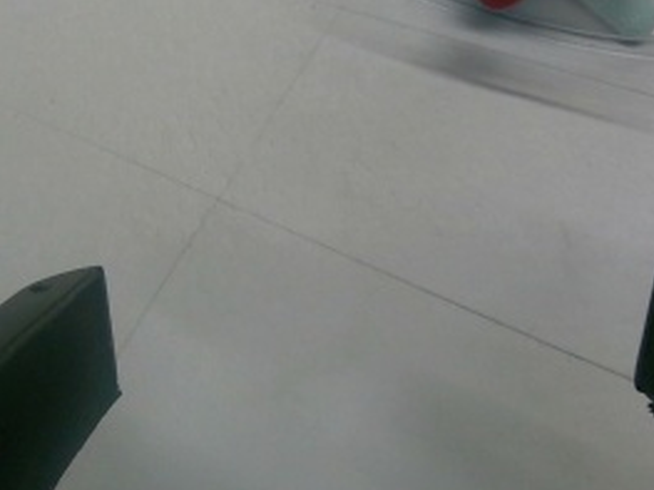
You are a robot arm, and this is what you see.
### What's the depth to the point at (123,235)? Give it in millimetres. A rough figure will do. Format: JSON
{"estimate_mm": 185}

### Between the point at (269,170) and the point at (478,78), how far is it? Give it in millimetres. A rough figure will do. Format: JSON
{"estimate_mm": 80}

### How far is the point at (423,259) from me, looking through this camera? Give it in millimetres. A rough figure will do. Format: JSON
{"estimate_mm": 166}

